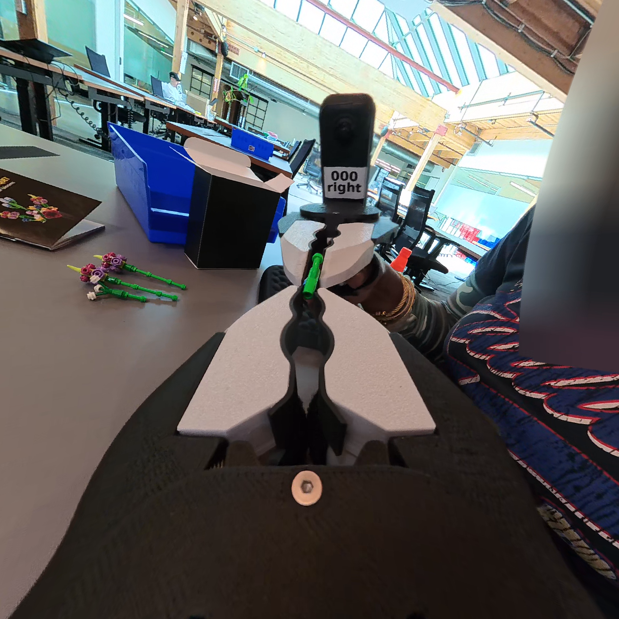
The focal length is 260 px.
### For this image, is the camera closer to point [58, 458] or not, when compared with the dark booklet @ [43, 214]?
Yes

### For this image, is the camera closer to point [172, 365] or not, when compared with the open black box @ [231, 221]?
Yes

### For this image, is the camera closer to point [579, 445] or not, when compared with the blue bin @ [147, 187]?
Yes

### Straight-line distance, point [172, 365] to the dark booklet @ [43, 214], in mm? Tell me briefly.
The estimated distance from the dark booklet @ [43, 214] to point [172, 365] is 253 mm.

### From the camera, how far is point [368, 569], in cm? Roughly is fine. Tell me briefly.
The camera is separated from point [368, 569] by 4 cm.

